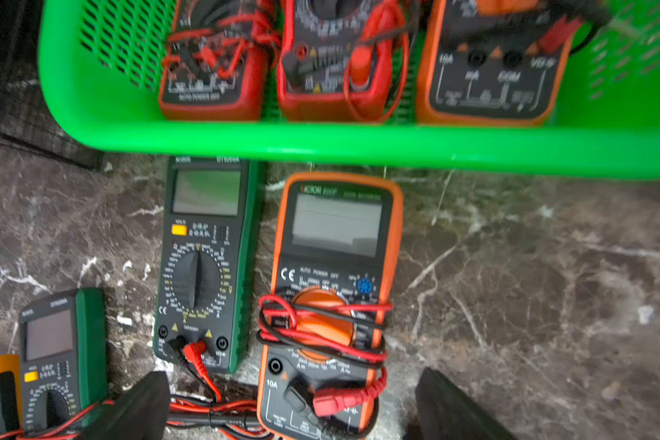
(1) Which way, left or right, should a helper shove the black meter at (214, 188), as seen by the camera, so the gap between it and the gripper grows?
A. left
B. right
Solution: A
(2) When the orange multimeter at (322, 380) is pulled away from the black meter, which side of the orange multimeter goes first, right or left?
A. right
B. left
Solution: A
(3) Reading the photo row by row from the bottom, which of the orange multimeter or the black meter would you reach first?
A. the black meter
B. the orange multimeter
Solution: B
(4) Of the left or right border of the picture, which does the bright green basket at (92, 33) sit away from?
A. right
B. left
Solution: A
